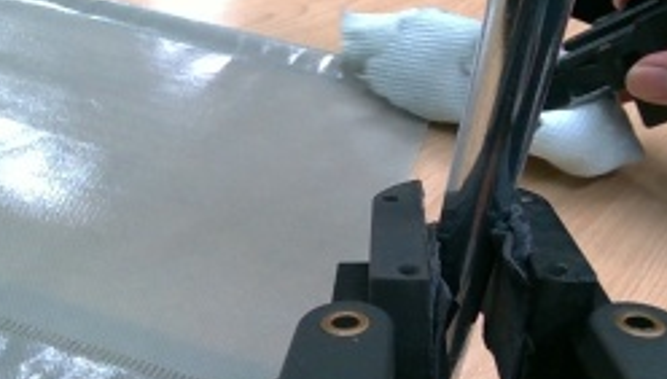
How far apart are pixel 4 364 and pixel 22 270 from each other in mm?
41

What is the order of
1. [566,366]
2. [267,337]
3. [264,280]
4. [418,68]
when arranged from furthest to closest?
1. [418,68]
2. [264,280]
3. [267,337]
4. [566,366]

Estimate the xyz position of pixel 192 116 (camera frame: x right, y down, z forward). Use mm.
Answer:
(-69, -36, 304)

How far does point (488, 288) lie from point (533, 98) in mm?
33

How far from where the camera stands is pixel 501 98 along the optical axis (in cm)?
8.1

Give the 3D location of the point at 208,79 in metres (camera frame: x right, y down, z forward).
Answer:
(-0.068, -0.061, 0.338)

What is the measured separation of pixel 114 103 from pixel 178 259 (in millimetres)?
122

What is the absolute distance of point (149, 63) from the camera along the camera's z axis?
0.35 m

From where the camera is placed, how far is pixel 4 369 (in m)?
0.18

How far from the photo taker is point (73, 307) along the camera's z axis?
0.20m

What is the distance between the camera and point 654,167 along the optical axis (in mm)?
314

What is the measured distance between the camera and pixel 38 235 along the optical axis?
22.4cm

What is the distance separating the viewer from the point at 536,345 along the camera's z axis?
7.7 centimetres

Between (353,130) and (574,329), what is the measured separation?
241mm

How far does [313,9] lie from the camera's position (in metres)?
0.45

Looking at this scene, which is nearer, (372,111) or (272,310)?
(272,310)

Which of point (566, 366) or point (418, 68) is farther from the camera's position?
point (418, 68)

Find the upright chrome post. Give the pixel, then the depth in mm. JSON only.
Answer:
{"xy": [528, 36], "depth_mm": 76}
